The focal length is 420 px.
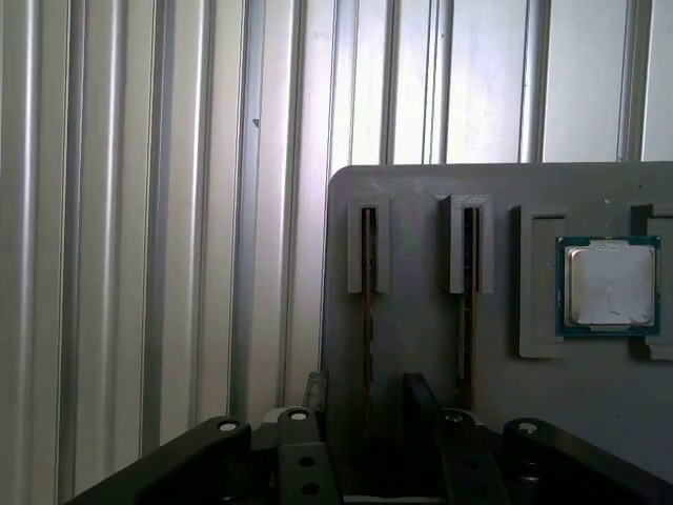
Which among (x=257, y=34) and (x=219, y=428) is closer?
(x=219, y=428)

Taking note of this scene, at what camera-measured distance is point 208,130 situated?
0.180m

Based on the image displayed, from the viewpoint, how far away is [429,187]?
0.165m

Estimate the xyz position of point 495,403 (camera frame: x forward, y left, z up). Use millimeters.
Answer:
(166, -64, -59)

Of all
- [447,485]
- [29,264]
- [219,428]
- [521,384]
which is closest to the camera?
[447,485]

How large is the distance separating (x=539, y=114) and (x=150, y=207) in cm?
17.0

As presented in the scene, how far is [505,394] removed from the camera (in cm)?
16.6

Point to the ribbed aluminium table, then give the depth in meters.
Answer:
[125,210], 0.184 meters

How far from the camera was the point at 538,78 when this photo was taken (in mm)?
169

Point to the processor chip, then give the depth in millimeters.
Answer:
[610, 285], 150 millimeters

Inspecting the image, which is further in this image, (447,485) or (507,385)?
(507,385)

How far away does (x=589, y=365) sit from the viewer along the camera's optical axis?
0.163 metres

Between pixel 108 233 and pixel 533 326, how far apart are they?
0.597ft

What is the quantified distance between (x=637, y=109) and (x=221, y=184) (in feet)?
0.574

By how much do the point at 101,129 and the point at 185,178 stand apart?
0.045 metres

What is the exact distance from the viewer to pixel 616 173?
161 mm

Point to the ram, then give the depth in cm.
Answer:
(368,316), 16.4 cm

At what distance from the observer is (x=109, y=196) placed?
184mm

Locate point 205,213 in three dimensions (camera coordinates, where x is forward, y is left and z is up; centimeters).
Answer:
(18.1, 5.8, 1.9)

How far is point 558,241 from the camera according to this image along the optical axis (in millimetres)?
153
